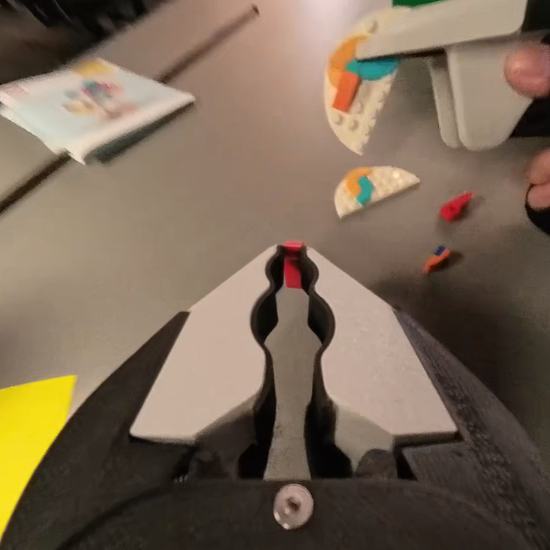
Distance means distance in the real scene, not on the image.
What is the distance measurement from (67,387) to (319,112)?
0.284m

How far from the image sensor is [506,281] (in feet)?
0.575

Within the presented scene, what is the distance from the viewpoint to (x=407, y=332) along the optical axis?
86 millimetres

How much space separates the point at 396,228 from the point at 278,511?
192mm

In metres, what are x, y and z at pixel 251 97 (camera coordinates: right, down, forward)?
(-0.020, -0.178, 0.334)

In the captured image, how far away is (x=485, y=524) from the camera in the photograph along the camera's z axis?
0.045 meters

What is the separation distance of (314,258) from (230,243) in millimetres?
118

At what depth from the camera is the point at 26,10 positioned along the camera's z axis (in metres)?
3.156

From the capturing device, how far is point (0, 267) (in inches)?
10.05

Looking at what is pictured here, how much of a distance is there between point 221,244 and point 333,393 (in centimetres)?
17.3

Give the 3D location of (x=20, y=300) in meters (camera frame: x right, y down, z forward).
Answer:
(-0.168, 0.017, 0.233)

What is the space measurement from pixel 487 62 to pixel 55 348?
268mm

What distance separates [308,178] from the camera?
0.253 metres

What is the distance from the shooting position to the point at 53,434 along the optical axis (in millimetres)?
176

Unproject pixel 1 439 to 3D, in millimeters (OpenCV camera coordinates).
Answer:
(-141, 86, 180)

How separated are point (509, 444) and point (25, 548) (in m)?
0.083

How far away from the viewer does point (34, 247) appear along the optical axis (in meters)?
0.261

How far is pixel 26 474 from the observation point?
0.167m
